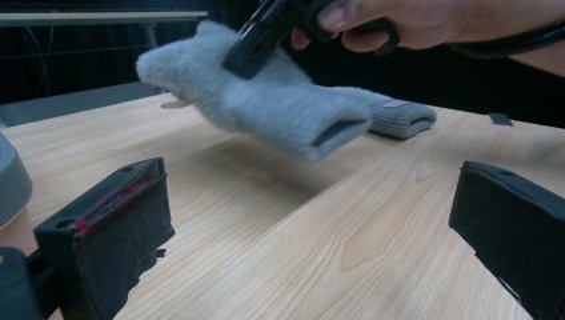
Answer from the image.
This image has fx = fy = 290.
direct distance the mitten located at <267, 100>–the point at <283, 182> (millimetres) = 85
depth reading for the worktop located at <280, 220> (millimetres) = 209
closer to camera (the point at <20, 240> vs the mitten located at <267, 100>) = point at <20, 240>
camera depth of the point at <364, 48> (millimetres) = 235
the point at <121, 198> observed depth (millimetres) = 67
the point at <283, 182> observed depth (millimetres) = 257
